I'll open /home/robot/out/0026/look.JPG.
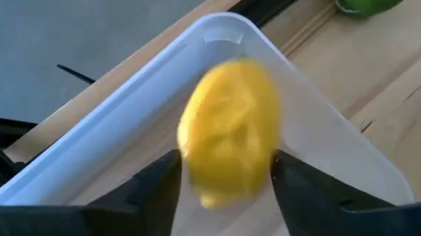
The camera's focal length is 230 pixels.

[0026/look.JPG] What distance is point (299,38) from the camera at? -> about 6.9 inches
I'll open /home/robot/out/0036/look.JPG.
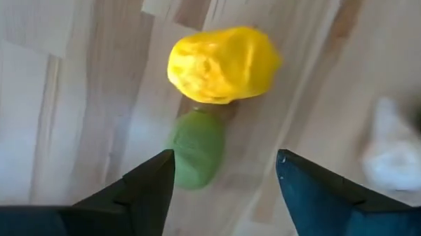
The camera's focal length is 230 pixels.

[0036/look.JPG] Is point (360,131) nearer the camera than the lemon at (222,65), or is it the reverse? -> the lemon at (222,65)
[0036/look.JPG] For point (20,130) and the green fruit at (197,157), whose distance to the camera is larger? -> point (20,130)
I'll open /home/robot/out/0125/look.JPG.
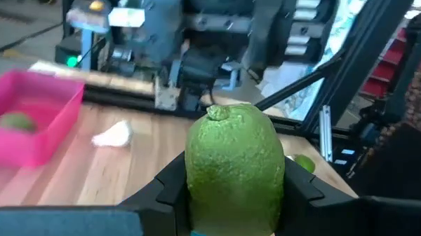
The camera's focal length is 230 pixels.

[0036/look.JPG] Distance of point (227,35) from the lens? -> about 4.7 inches
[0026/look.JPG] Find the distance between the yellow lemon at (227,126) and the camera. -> about 4.1 inches
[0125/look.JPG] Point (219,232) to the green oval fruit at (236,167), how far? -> about 1.0 inches
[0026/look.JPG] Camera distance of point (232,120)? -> about 4.2 inches
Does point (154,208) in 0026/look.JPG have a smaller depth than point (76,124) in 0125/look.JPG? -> yes
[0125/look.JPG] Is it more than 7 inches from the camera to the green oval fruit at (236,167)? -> no
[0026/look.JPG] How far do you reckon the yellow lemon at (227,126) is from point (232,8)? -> about 4.0 inches
